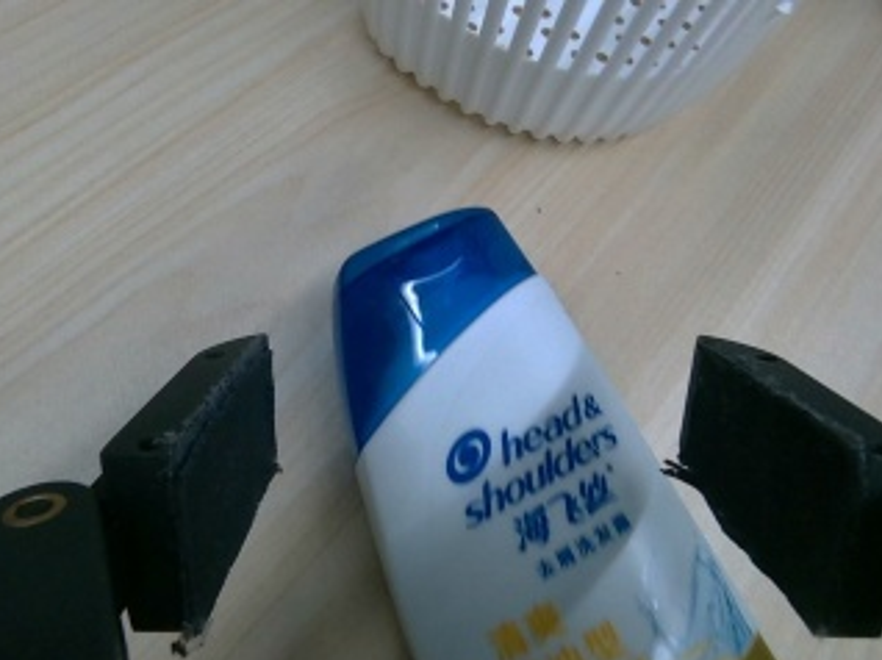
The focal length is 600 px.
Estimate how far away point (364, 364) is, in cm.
11.6
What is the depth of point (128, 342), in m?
0.14
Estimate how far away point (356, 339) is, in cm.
11.8
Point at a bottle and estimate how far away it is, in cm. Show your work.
Position in the image: (492, 458)
Opposite edges: (380, 556), (631, 419)
Apparent span = √((631 - 380)² + (556 - 419)²) = 286 px
Physical span ≈ 5.4 cm
Depth = focal length × physical span / apparent span = 600 × 5.4 / 286 = 11.3 cm
